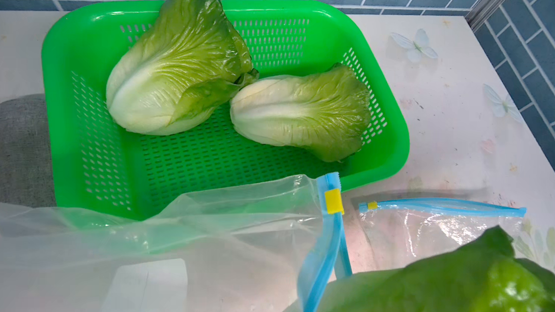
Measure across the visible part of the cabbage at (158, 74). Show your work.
True size ≈ 16.3 cm
Edge pixels: (110, 113), (228, 20)
Size in pixels = √((228 − 110)² + (113 − 20)²) = 150 px
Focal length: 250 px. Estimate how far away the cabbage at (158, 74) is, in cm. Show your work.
Depth = focal length × true size ÷ size in pixels = 250 × 16.3 ÷ 150 = 27.2 cm
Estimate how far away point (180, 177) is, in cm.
32.6
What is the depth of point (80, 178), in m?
0.219
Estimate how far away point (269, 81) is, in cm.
30.8
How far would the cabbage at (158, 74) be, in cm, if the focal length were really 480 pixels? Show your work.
Depth = focal length × true size ÷ size in pixels = 480 × 16.3 ÷ 150 = 52.2 cm
